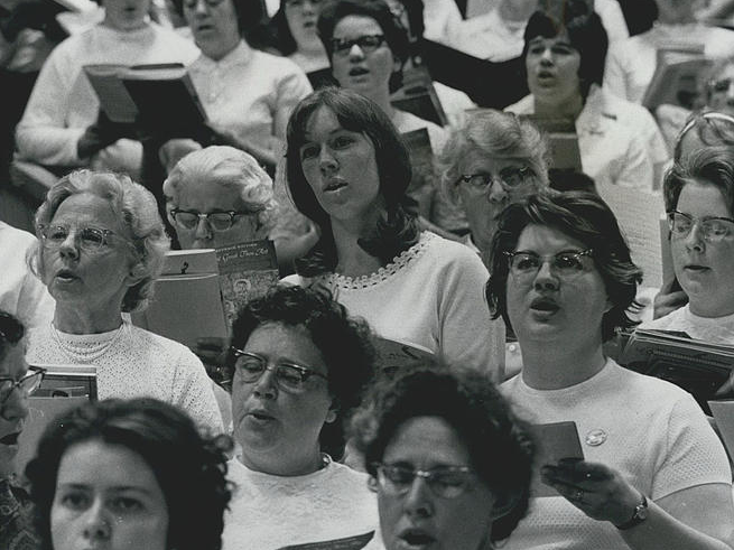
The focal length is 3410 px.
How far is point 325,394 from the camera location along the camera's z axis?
240 inches

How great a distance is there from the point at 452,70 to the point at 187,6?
35.4 inches

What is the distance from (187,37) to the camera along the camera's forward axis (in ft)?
40.8

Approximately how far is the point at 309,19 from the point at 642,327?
5180mm

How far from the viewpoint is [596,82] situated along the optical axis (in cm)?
1067

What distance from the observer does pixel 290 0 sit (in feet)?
39.2

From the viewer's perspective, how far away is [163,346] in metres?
7.00

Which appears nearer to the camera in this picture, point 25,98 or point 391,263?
point 391,263

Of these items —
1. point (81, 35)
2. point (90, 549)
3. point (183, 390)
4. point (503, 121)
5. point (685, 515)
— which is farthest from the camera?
point (81, 35)

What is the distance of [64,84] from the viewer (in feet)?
36.3

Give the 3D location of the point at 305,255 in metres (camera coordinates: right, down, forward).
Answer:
(-0.14, -0.04, 7.70)

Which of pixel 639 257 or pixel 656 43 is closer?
pixel 639 257

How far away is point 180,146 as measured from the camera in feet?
31.0

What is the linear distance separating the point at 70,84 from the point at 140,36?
47 centimetres

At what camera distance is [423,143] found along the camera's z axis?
9050 millimetres

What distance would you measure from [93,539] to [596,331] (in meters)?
1.64

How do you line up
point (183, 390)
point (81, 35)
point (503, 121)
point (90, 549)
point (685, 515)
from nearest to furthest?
1. point (90, 549)
2. point (685, 515)
3. point (183, 390)
4. point (503, 121)
5. point (81, 35)

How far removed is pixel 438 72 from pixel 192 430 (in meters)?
6.34

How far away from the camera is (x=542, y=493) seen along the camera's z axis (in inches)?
225

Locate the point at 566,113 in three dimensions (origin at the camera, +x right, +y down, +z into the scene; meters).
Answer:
(0.61, -0.50, 10.47)

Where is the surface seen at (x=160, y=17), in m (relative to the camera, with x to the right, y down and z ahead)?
(-0.79, -0.99, 13.06)

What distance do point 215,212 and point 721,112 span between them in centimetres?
131

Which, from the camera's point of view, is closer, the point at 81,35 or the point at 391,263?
the point at 391,263
